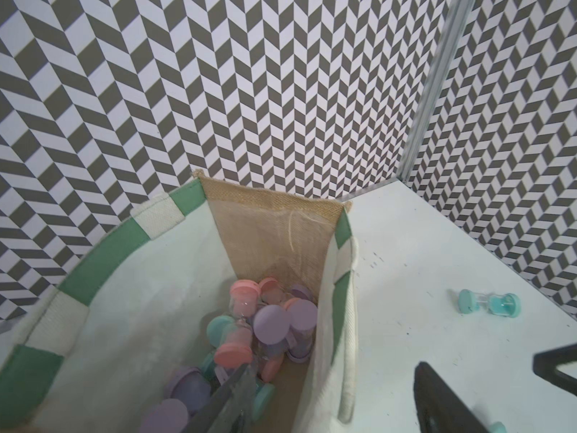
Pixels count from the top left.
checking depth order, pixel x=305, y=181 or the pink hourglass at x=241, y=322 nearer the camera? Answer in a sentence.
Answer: Comparing pixel x=305, y=181 with the pink hourglass at x=241, y=322, the nearer to the camera is the pink hourglass at x=241, y=322.
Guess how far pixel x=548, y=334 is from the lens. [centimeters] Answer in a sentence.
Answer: From where the picture was taken, pixel x=548, y=334 is about 39.6 centimeters away.
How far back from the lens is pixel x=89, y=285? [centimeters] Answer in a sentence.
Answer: Measured from the camera, pixel x=89, y=285 is 22.3 centimeters away.
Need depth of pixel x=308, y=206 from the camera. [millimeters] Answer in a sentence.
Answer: The distance from the camera to pixel x=308, y=206 is 283 millimeters.
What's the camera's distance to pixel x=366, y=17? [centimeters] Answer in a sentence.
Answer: The camera sees pixel x=366, y=17 at a depth of 43.3 centimeters.
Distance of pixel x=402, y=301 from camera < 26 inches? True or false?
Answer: True
